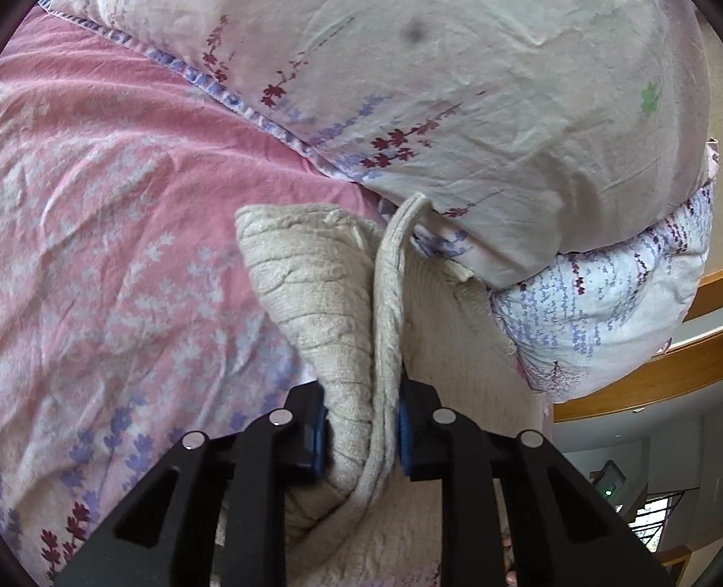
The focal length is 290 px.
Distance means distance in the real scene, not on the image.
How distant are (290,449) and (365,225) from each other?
11.2 centimetres

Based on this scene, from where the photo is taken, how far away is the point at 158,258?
0.318 ft

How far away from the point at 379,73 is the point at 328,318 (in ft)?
0.33

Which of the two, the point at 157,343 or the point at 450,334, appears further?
the point at 450,334

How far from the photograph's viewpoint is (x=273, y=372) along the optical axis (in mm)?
124

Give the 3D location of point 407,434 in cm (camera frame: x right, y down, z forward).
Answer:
(1.4, 4.1, 7.8)

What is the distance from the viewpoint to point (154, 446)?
77 millimetres

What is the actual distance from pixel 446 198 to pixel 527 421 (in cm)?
33.1

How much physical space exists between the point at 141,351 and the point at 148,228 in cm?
5.0

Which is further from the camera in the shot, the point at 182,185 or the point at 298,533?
the point at 182,185

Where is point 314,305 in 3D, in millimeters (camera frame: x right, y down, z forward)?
(-17, 4, 104)

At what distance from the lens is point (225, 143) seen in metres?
0.13

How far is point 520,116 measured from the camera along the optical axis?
0.317 feet

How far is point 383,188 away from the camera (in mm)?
163

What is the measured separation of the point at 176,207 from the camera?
0.345 feet

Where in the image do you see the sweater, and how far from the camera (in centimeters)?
[317,304], 10.4 centimeters

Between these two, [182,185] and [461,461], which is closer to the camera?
[461,461]

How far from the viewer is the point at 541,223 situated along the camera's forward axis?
0.16m
